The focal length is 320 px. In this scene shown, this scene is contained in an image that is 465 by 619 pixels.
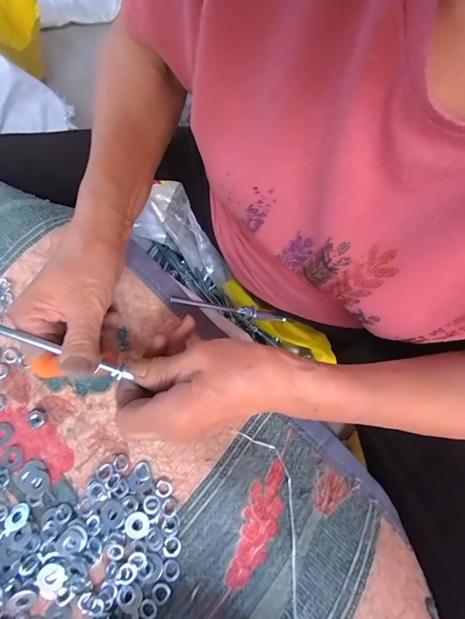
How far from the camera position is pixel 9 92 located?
0.619 m

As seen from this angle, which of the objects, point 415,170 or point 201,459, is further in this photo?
point 201,459

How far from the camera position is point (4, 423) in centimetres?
27.9

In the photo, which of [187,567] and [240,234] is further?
[240,234]

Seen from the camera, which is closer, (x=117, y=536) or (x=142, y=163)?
(x=117, y=536)

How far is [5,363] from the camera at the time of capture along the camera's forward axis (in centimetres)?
29.0

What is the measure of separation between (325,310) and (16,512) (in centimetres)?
31.9

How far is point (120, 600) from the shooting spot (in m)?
0.235

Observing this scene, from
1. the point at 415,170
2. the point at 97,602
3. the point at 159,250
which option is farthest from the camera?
the point at 159,250

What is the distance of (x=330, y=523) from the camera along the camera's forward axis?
0.260 m

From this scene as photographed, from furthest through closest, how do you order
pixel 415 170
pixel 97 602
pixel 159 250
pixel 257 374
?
1. pixel 159 250
2. pixel 97 602
3. pixel 257 374
4. pixel 415 170

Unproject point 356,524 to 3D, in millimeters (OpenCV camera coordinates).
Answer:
(102, 177, 263)

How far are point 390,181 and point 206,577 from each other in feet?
0.987

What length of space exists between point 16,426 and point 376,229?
0.330 m

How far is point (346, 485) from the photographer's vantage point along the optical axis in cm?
28.2

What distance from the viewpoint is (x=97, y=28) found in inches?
44.88

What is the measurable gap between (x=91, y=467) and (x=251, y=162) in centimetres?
27.6

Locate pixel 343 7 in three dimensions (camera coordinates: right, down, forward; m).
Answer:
(0.051, -0.139, 0.148)

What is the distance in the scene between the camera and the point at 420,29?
133mm

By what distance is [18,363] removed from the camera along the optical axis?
29.0cm

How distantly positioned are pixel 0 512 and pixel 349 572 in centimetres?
27.5

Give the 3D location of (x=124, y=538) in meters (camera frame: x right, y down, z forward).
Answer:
(-0.083, 0.176, 0.246)

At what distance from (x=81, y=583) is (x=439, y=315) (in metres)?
0.325
